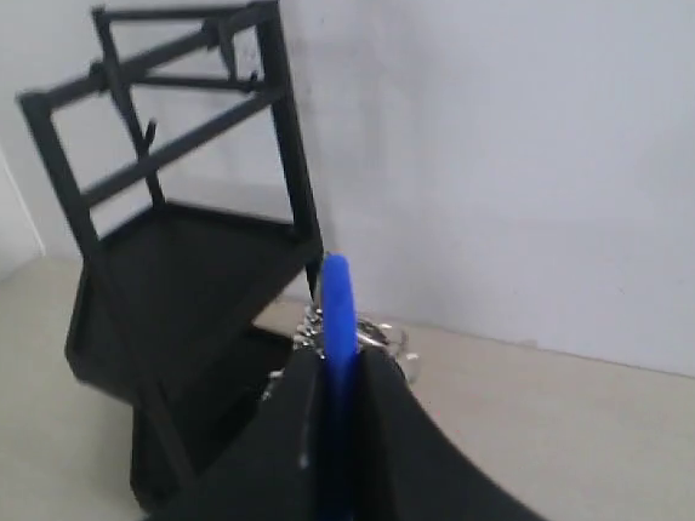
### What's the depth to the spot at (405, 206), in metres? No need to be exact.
0.63 m.

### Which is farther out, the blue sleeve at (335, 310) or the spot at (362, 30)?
The spot at (362, 30).

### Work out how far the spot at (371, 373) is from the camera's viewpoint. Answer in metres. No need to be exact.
0.10 m.

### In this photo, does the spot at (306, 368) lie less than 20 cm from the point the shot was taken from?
Yes.

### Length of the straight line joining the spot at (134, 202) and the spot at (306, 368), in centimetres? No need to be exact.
82 cm.

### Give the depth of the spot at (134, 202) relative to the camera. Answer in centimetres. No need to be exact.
86 cm.

